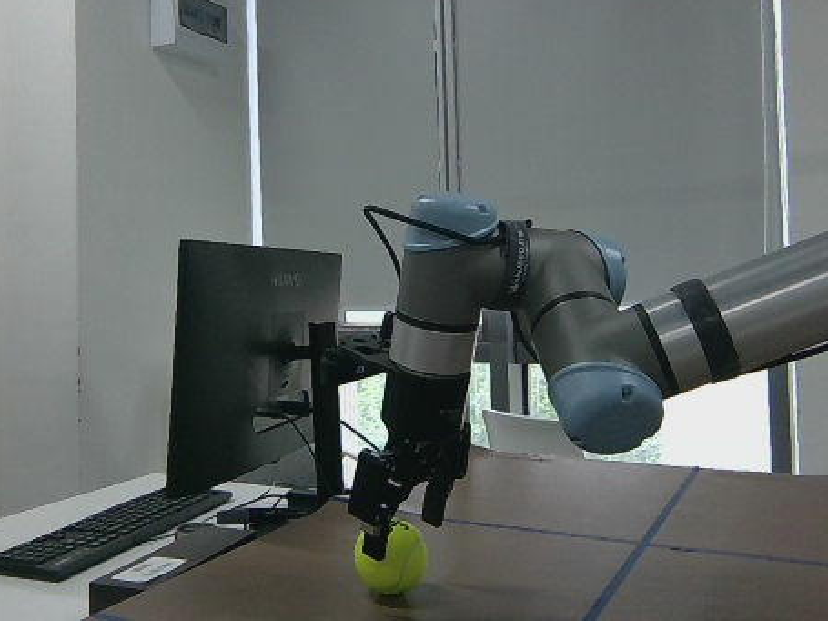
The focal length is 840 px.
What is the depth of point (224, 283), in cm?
110.8
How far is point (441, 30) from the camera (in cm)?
148.9
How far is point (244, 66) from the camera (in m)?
3.072
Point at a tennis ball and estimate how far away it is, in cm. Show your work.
Pixel: (390, 576)
Edge pixels: (356, 572), (425, 548)
Apparent span = √((425 − 356)² + (572 − 548)²) = 73 px
Real span ≈ 6.7 cm
Depth = focal length × real span / apparent span = 840 × 6.7 / 73 = 77.1 cm
